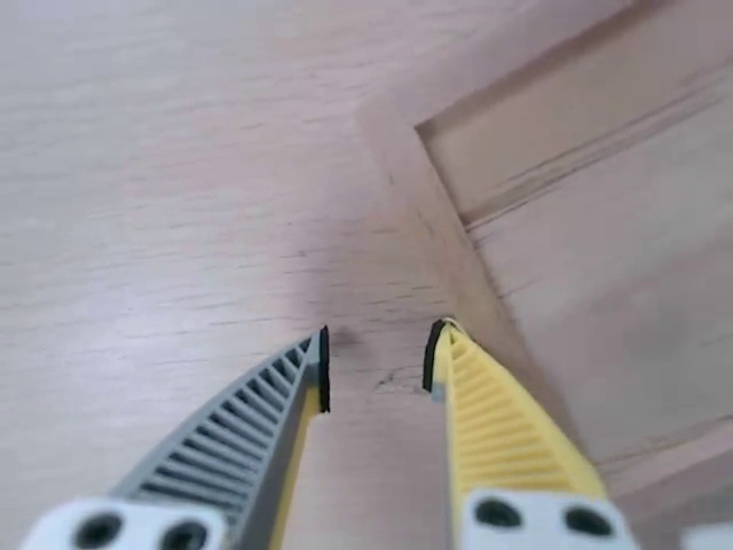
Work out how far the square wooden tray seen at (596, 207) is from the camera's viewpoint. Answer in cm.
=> Somewhere near 11.3 centimeters.
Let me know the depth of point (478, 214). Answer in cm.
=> It's roughly 11.4 centimeters from the lens.
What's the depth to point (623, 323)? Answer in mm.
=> I'd say 121 millimeters.
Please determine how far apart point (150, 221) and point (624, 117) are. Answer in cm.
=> Around 10.4 centimeters, point to point.
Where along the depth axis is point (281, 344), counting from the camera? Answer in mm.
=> 124 millimeters, roughly.
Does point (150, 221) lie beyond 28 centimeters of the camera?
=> no
